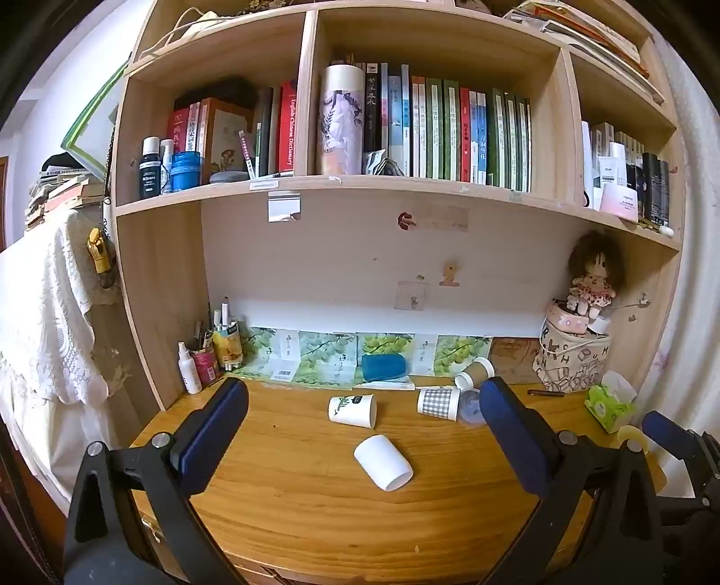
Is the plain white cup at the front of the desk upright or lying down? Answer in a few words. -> Lying on its side
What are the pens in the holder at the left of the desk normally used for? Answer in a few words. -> Writing or drawing
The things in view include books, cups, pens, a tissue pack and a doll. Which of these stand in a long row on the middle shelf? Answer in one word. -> Books
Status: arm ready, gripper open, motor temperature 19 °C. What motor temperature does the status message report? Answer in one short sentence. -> The motor temperature is 19 °C.
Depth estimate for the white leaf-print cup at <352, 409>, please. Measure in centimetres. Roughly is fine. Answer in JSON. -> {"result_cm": 50}
